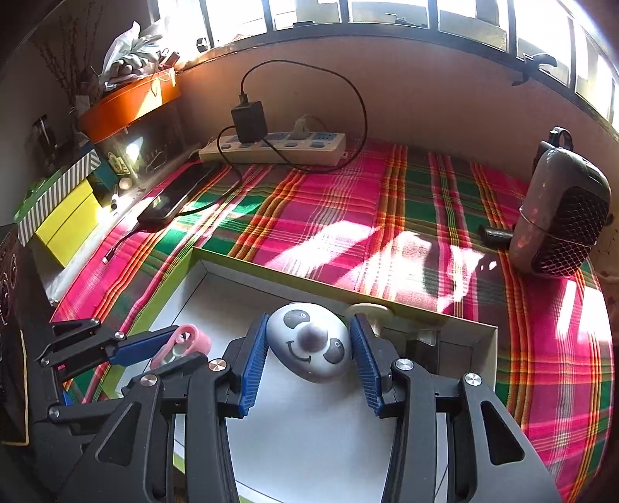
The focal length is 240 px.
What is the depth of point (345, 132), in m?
0.384
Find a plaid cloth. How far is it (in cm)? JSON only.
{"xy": [387, 226], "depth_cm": 22.9}
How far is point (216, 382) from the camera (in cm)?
7.0
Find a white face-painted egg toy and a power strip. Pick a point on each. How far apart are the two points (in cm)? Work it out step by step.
White face-painted egg toy: at (306, 336), depth ≈ 9.9 cm
Power strip: at (323, 149), depth ≈ 30.6 cm
Offset across the image ≈ 18.8 cm
Depth offset = 30.6 - 9.9 = 20.7 cm
Straight-line distance = sqrt(offset across the image^2 + depth offset^2) = sqrt(18.8^2 + 20.7^2) = 28.0 cm
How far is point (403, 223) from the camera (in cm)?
23.0
